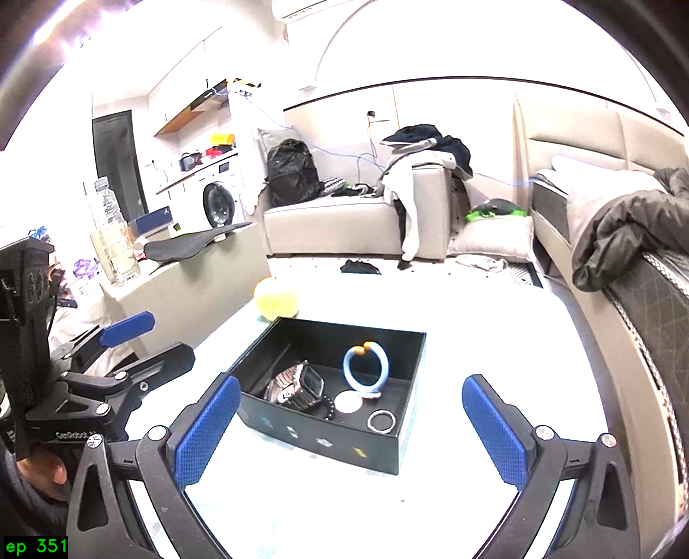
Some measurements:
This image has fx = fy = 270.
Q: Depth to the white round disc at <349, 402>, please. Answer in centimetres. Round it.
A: Looks like 27cm.
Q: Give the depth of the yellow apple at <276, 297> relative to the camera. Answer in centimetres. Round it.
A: It's roughly 39cm from the lens.
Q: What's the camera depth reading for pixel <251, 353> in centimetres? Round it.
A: The camera is 26cm from pixel <251, 353>.
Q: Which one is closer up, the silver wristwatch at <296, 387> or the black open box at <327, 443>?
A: The black open box is nearer.
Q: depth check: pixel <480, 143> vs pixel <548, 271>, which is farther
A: Pixel <480, 143> is deeper.
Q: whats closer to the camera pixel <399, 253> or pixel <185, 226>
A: Closer: pixel <399, 253>
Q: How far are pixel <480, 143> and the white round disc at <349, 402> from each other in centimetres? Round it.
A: They're about 191cm apart.
